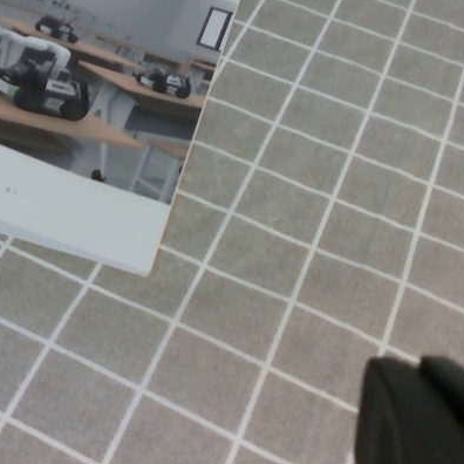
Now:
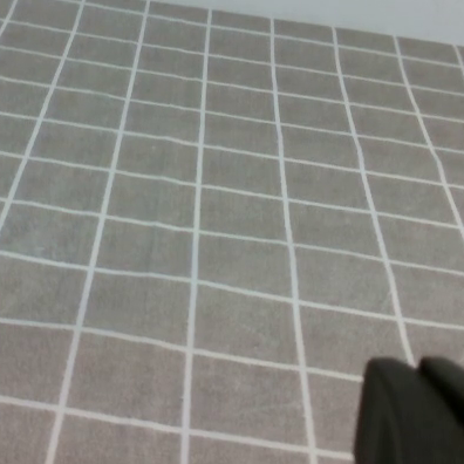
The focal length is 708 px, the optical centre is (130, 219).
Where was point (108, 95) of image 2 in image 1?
[365, 68]
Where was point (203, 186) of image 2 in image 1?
[435, 187]
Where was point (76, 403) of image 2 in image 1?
[279, 365]
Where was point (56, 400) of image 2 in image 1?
[264, 357]
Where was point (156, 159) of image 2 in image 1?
[396, 149]
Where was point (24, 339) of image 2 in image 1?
[247, 299]
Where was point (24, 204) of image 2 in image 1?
[265, 172]
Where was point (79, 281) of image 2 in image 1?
[300, 258]
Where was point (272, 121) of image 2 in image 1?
out of view
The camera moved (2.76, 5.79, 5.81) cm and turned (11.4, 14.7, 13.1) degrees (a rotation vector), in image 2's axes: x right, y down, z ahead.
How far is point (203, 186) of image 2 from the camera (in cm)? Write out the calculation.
In image 1: (435, 187)
Lens distortion: small
Corrected for the turn = (435, 187) rotated by (-11.4, -14.7, -13.1) degrees = (240, 281)
Parallax in y = 281 - 186 = 95 px
Pixels from centre = 281 - 219 = 62 px
Depth = (focal length × move down - pixels from centre × move ahead) / parallax = (708 × 5.79 - 62 × 5.81) / 95 = (4099.32 - 360.22) / 95 = 3739.1 / 95 = 39.4 cm
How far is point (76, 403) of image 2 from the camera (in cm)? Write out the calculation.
In image 1: (279, 365)
Lens distortion: small
Corrected for the turn = (279, 365) rotated by (-11.4, -14.7, -13.1) degrees = (146, 495)
Parallax in y = 495 - 403 = 92 px
Pixels from centre = 495 - 219 = 276 px
Depth = (focal length × move down - pixels from centre × move ahead) / parallax = (708 × 5.79 - 276 × 5.81) / 92 = (4099.32 - 1603.56) / 92 = 2495.76 / 92 = 27.1 cm
